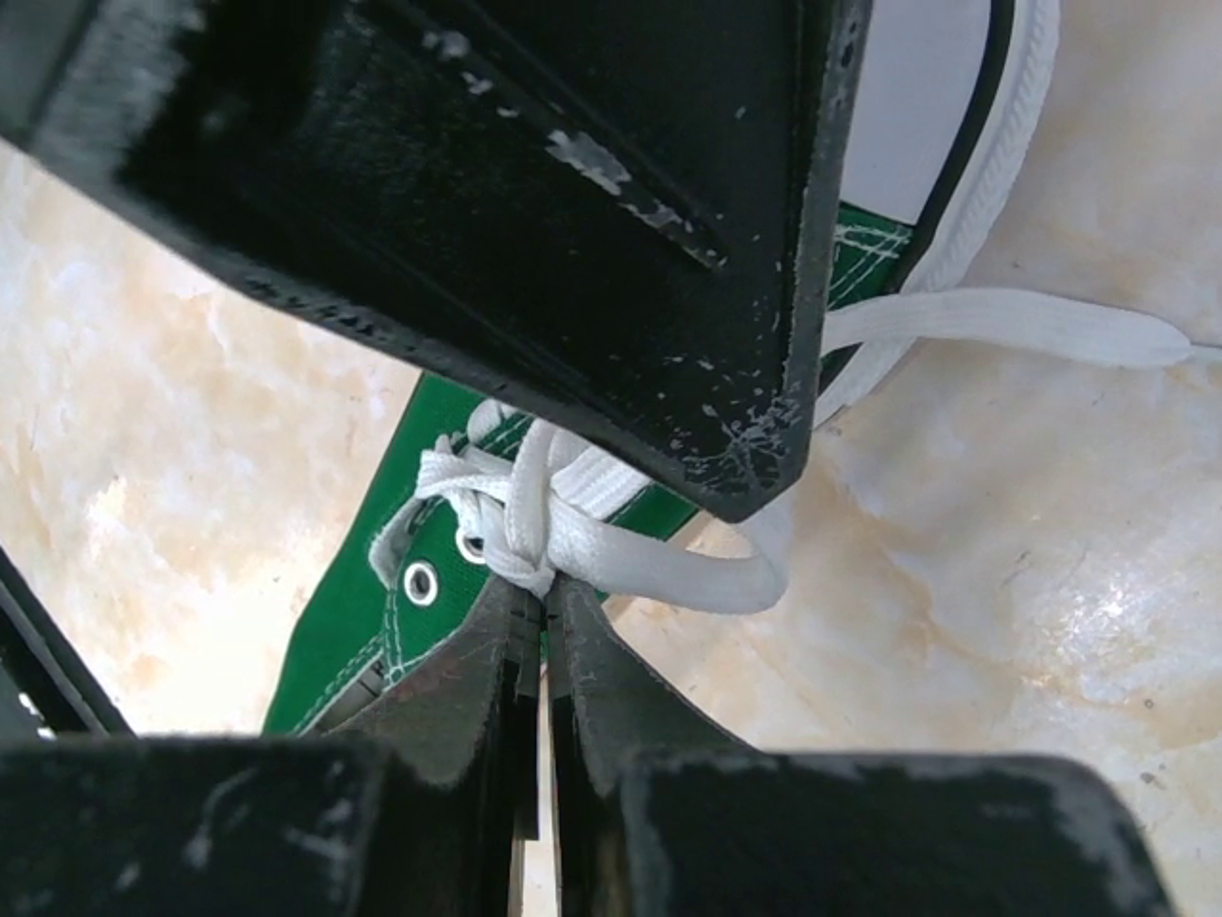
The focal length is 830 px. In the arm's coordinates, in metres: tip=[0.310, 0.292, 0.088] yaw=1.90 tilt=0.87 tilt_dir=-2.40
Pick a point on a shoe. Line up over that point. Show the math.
Shoe: pixel (499, 497)
Spot straight below the gripper: (665, 519)
Offset right in the picture ≈ -0.006 m
Offset up in the picture ≈ 0.015 m
Picture right, in the arm's axes = (cos(yaw), sin(yaw)) = (cos(1.90), sin(1.90)) = (-0.323, 0.946)
Picture up, in the arm's axes = (-sin(yaw), cos(yaw)) = (-0.946, -0.323)
Move = offset right · picture right + offset up · picture up = -0.006 · (-0.323, 0.946) + 0.015 · (-0.946, -0.323) = (-0.012, -0.011) m
New position = tip + move = (0.310, 0.292) + (-0.012, -0.011) = (0.298, 0.281) m
Length of the move = √((-0.012)² + (-0.011)²) = 0.016 m
Lined up before moving (within 0.02 m)? 0.016 < 0.02, so yes
